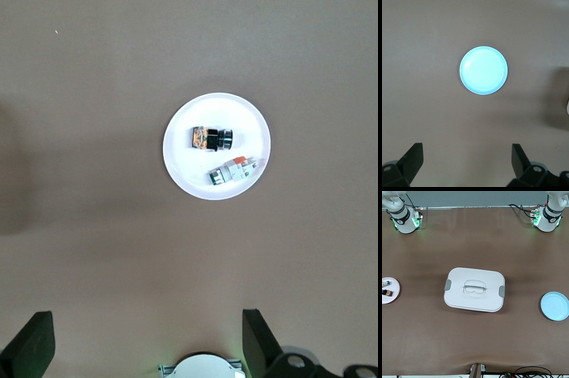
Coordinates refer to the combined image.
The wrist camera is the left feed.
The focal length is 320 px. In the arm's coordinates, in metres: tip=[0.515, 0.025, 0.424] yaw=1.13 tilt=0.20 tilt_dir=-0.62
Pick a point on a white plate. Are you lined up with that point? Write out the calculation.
White plate: at (178, 161)
Where the gripper would land: (168, 159)
Error right in the image: about 0.018 m
Error up in the image: about -0.005 m
Image right, in the arm's axes = (cos(yaw), sin(yaw)) = (cos(1.13), sin(1.13)) = (0.427, 0.904)
Image up, in the arm's axes = (-sin(yaw), cos(yaw)) = (-0.904, 0.427)
Move = error right * image right + error up * image up = 0.018 * (0.427, 0.904) + (-0.005) * (-0.904, 0.427) = (0.012, 0.014) m
Goal = tip + move = (0.515, 0.025) + (0.012, 0.014) = (0.527, 0.039) m
Length of the move = sqrt(0.012^2 + 0.014^2) = 0.018 m
Lined up (within 0.02 m)? 0.018 < 0.02, so yes
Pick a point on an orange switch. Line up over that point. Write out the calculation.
Orange switch: at (210, 139)
Where the gripper would land: (168, 159)
Error right in the image: about 0.070 m
Error up in the image: about 0.037 m
Image right, in the arm's axes = (cos(yaw), sin(yaw)) = (cos(1.13), sin(1.13)) = (0.427, 0.904)
Image up, in the arm's axes = (-sin(yaw), cos(yaw)) = (-0.904, 0.427)
Move = error right * image right + error up * image up = 0.070 * (0.427, 0.904) + 0.037 * (-0.904, 0.427) = (-0.004, 0.079) m
Goal = tip + move = (0.515, 0.025) + (-0.004, 0.079) = (0.511, 0.104) m
Length of the move = sqrt((-0.004)^2 + 0.079^2) = 0.079 m
Already lined up (within 0.02 m)? 0.079 >= 0.02, so no
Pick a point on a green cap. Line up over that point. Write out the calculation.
Green cap: at (233, 171)
Where the gripper would land: (168, 159)
Error right in the image: about 0.112 m
Error up in the image: about -0.019 m
Image right, in the arm's axes = (cos(yaw), sin(yaw)) = (cos(1.13), sin(1.13)) = (0.427, 0.904)
Image up, in the arm's axes = (-sin(yaw), cos(yaw)) = (-0.904, 0.427)
Move = error right * image right + error up * image up = 0.112 * (0.427, 0.904) + (-0.019) * (-0.904, 0.427) = (0.065, 0.093) m
Goal = tip + move = (0.515, 0.025) + (0.065, 0.093) = (0.580, 0.118) m
Length of the move = sqrt(0.065^2 + 0.093^2) = 0.113 m
Already lined up (within 0.02 m)? 0.113 >= 0.02, so no
